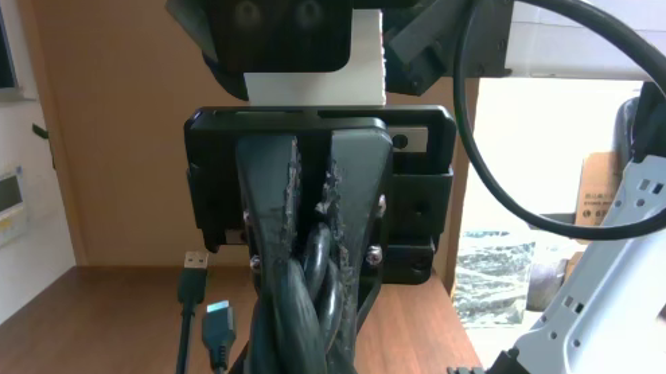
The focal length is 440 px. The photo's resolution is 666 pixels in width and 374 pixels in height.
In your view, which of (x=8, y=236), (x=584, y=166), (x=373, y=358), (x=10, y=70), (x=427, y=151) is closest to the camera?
(x=427, y=151)

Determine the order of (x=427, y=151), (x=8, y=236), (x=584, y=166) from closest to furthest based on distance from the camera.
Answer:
1. (x=427, y=151)
2. (x=8, y=236)
3. (x=584, y=166)

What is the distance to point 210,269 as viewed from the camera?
0.93 meters

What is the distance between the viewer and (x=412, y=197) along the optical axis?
17.6 centimetres

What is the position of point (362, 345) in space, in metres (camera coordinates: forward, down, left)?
(0.676, 0.247, -0.045)

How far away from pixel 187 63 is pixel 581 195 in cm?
218.8

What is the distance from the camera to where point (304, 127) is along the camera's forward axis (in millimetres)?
150

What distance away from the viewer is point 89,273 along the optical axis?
35.89 inches

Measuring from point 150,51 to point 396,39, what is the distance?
0.74 metres

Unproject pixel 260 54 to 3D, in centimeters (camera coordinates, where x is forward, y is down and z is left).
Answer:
(14.9, -4.5, 2.5)

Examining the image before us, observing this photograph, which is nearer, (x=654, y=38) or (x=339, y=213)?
(x=339, y=213)

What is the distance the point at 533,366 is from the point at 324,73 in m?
0.32

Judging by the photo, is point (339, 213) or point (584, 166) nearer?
point (339, 213)

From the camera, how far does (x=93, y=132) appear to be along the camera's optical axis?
0.88m

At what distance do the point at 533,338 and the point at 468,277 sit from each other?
179.7 cm

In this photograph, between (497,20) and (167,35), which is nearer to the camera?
(497,20)

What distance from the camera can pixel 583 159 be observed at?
2.29 meters

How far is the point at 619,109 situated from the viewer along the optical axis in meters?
2.22

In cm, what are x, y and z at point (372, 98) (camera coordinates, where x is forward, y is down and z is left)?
(16.7, -3.3, -1.4)

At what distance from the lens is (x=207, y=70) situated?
831 millimetres

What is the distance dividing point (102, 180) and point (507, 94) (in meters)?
1.91

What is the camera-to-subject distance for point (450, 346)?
673 millimetres

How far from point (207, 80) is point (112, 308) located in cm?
46.9
